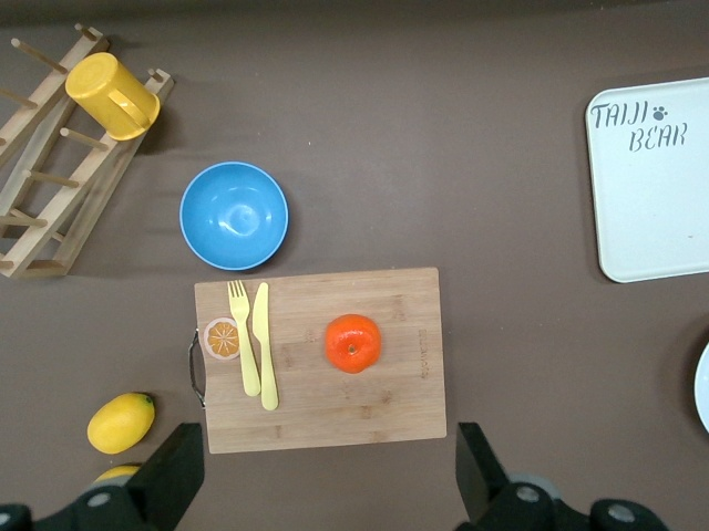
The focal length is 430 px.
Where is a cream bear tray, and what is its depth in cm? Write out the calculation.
Location: (654, 210)
Endpoints: (645, 85), (663, 278)
Apparent size = √((663 - 645)² + (278 - 85)²) = 194 px
True size ≈ 26.9 cm
Depth = focal length · true size / apparent size = 430 · 26.9 / 194 = 59.6 cm
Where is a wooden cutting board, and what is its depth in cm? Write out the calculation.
Location: (388, 409)
Endpoints: (205, 367), (442, 353)
Apparent size = √((442 - 205)² + (367 - 353)²) = 237 px
True size ≈ 32.3 cm
Depth = focal length · true size / apparent size = 430 · 32.3 / 237 = 58.6 cm
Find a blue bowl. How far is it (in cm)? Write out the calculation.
Location: (234, 215)
Endpoints: (180, 216), (288, 216)
Apparent size = 288 - 180 = 108 px
True size ≈ 13.4 cm
Depth = focal length · true size / apparent size = 430 · 13.4 / 108 = 53.4 cm
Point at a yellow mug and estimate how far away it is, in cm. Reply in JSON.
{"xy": [110, 95], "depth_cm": 46.6}
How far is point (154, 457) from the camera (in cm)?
12.5
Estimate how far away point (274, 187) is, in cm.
54.2
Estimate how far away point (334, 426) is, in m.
0.59
